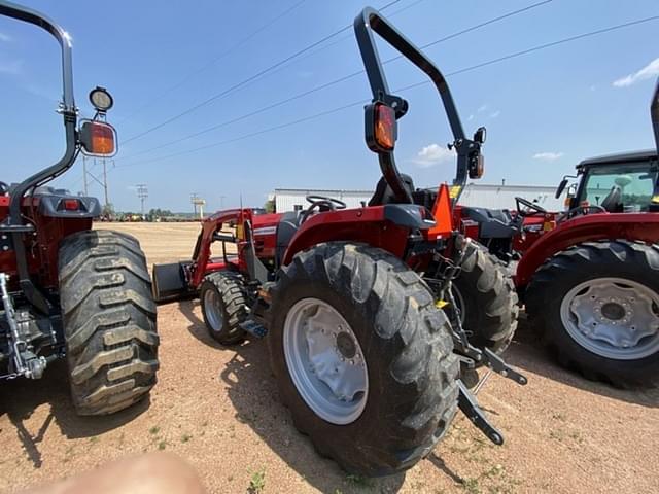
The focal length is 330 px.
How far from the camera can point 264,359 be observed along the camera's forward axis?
3.11m

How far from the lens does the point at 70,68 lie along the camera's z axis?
2.14m

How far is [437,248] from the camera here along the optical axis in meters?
2.38

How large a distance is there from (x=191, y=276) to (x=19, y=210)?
109 inches

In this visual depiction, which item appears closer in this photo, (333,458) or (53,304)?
(333,458)

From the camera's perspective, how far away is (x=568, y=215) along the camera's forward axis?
4.74 metres

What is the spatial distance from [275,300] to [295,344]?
32 cm

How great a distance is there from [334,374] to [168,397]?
1.33 metres

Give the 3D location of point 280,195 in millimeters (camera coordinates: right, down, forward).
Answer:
(-4514, -4799, 30125)

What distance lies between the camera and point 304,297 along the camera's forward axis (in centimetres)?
195

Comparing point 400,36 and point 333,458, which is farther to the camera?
point 400,36

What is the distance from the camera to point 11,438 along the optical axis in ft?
6.56

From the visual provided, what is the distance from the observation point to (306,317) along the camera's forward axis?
214cm

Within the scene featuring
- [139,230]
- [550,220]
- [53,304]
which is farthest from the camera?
[139,230]

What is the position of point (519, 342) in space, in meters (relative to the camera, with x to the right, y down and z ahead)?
(2.17, 1.09, 3.72)

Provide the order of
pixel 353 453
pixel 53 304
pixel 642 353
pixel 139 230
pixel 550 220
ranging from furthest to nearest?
pixel 139 230 → pixel 550 220 → pixel 642 353 → pixel 53 304 → pixel 353 453

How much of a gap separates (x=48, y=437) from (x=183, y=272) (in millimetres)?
2952

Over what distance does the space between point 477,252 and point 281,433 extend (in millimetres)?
1983

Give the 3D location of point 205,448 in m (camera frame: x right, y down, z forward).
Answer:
(-0.75, 1.22, 1.98)

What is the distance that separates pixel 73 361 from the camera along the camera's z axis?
187 centimetres

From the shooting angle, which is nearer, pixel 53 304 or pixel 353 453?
pixel 353 453

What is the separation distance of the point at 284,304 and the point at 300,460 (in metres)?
0.90

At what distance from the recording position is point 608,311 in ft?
9.91
